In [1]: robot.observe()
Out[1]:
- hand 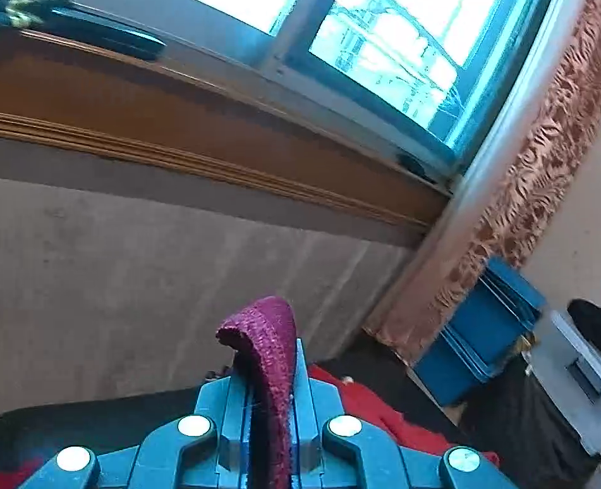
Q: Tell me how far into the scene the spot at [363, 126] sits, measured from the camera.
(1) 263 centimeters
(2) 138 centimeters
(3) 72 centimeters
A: (3) 72 centimeters
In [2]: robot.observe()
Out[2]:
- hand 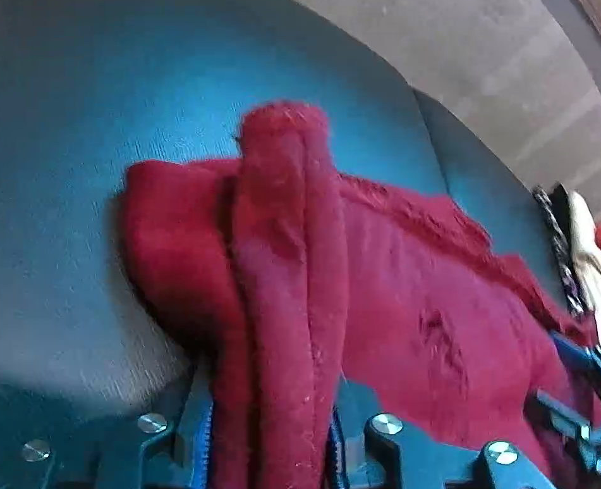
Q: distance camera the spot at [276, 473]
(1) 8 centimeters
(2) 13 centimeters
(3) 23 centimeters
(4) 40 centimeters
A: (1) 8 centimeters
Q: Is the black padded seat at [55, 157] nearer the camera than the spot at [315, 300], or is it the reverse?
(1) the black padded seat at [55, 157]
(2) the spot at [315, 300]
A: (2) the spot at [315, 300]
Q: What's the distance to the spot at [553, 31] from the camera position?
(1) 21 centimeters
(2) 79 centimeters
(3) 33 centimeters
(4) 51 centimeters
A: (4) 51 centimeters
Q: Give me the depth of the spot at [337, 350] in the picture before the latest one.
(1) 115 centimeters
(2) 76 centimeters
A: (1) 115 centimeters
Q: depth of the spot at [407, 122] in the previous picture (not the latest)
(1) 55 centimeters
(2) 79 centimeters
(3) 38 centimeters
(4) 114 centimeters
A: (2) 79 centimeters
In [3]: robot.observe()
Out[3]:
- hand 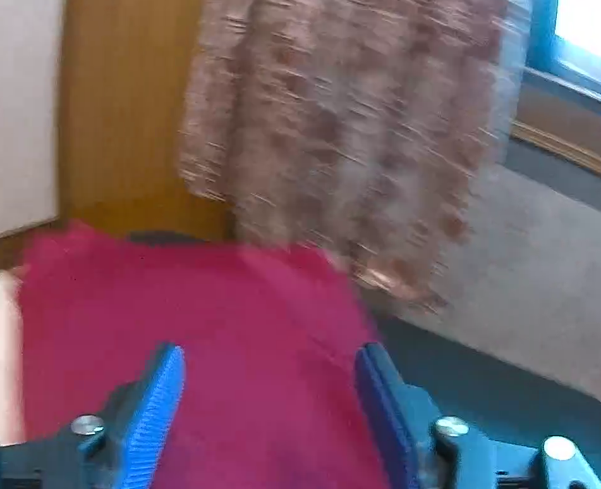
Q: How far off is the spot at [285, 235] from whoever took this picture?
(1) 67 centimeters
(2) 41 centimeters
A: (1) 67 centimeters
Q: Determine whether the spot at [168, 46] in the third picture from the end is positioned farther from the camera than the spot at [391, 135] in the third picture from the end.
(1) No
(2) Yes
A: (1) No
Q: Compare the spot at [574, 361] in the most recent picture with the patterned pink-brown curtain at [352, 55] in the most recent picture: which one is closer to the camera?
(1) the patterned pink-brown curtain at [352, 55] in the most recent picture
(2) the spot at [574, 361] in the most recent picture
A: (1) the patterned pink-brown curtain at [352, 55] in the most recent picture
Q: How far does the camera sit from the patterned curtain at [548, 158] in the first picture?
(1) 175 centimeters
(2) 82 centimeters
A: (2) 82 centimeters
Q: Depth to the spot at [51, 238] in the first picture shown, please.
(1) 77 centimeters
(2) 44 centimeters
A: (2) 44 centimeters
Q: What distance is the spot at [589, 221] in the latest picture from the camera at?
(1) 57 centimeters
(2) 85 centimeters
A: (1) 57 centimeters
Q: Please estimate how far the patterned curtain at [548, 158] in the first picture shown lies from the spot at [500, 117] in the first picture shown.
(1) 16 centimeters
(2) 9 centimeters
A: (1) 16 centimeters
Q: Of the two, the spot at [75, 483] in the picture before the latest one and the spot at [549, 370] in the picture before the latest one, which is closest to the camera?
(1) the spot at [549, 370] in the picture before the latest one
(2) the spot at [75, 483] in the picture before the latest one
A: (2) the spot at [75, 483] in the picture before the latest one
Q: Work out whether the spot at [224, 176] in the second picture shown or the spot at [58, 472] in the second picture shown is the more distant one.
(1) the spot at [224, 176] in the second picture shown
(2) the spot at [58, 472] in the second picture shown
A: (1) the spot at [224, 176] in the second picture shown
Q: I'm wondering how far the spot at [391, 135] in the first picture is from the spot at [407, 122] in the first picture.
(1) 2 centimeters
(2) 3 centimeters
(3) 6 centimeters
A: (3) 6 centimeters
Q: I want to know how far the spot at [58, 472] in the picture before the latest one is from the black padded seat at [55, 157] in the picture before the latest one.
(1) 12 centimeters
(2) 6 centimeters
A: (1) 12 centimeters
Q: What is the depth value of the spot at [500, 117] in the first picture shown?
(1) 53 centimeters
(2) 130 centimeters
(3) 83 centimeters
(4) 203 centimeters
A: (3) 83 centimeters
